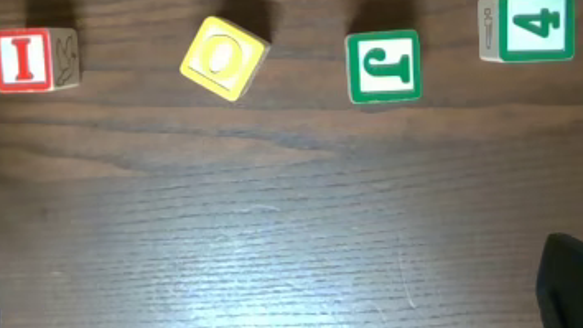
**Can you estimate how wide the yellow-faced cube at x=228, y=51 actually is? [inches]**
about 1.2 inches

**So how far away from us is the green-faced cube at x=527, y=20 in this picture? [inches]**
about 8.6 inches

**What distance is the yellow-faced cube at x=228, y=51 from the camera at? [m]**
about 0.237 meters

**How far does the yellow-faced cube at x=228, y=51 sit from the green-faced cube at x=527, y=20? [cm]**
about 12.6 centimeters

